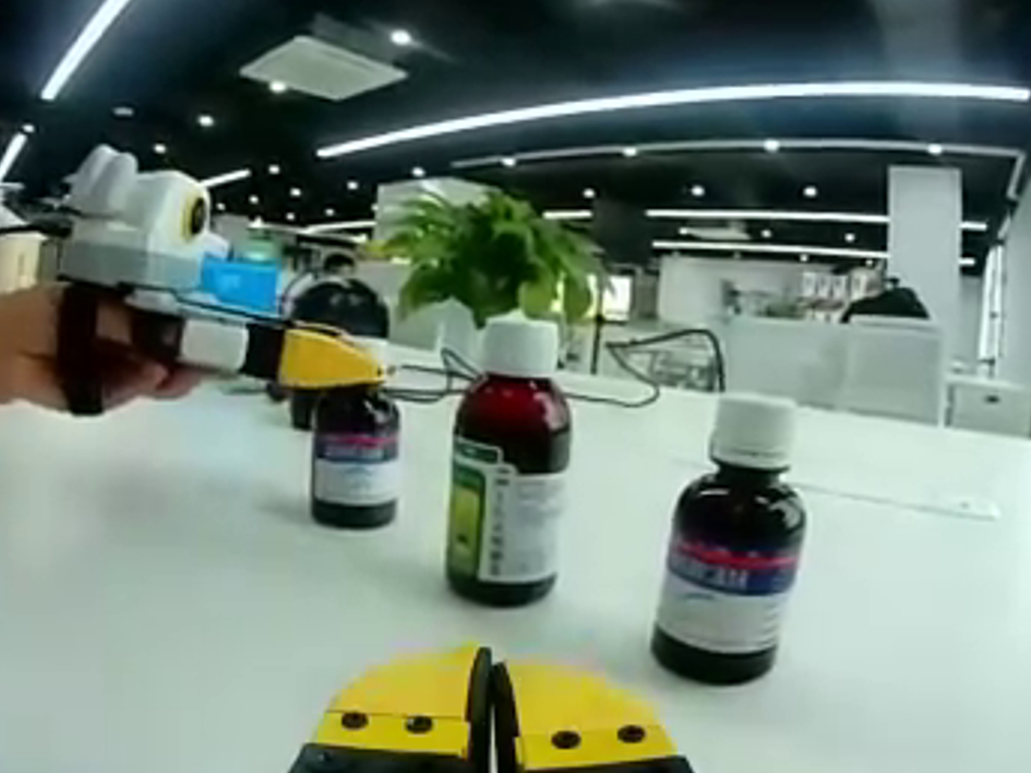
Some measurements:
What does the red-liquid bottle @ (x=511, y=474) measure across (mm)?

Best guess: 46 millimetres.

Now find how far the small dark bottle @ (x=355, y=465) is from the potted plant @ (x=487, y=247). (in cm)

~69.1 centimetres

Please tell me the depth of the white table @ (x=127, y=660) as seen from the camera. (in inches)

I'd estimate 6.4 inches.

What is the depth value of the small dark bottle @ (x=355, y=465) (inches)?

Approximately 12.2 inches.

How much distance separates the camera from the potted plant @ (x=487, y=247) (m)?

I'd estimate 0.965 metres.

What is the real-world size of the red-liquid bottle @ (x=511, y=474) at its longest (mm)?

Somewhere around 116 millimetres.

